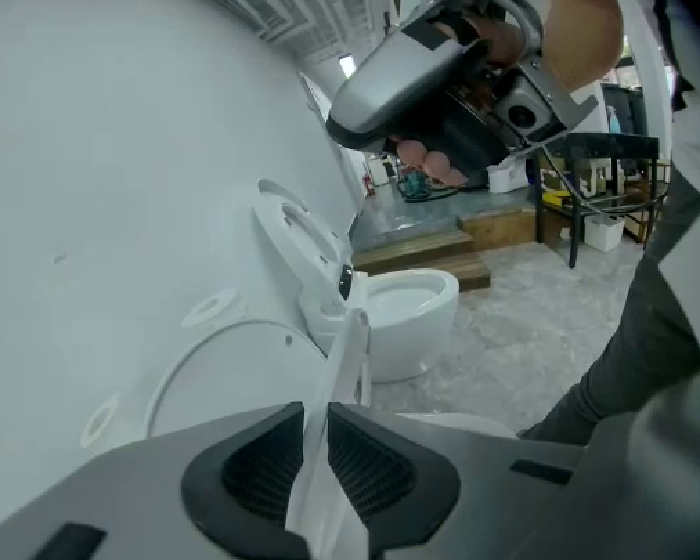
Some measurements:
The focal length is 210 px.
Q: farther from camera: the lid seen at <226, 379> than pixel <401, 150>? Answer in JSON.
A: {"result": true}
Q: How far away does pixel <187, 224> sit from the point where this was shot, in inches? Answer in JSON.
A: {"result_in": 18.4}
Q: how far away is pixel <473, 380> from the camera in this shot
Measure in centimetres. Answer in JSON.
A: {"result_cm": 84.7}
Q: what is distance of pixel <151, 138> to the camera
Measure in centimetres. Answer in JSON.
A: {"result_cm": 37.0}
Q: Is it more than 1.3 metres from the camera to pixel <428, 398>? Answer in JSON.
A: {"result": false}
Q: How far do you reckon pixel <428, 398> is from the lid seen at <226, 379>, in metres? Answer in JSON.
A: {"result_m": 0.927}
